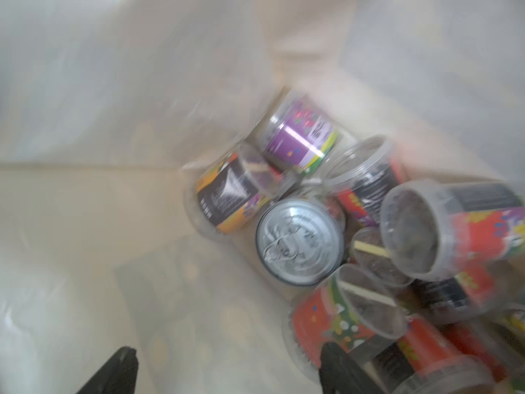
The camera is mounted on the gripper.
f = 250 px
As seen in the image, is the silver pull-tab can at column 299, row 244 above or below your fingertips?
The silver pull-tab can at column 299, row 244 appears above the fingertips in the image.
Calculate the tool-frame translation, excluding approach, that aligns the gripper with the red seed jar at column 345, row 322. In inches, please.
The in-plane displacement from the gripper axis to the red seed jar at column 345, row 322 amounts to 3.1 in to the right and 1.9 in down.
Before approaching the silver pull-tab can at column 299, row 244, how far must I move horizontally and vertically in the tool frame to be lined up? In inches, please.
In the gripper's own frame, pointing the fingers straight at the silver pull-tab can at column 299, row 244 calls for a shift of 2.3 in to the right and 1.0 in down.
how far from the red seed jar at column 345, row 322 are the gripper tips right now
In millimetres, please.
Straight-line range from the fingertips to the red seed jar at column 345, row 322: 112 mm.
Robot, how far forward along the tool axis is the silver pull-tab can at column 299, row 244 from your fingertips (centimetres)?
The approach-axis offset between the TCP and the silver pull-tab can at column 299, row 244 is 12.1 cm.
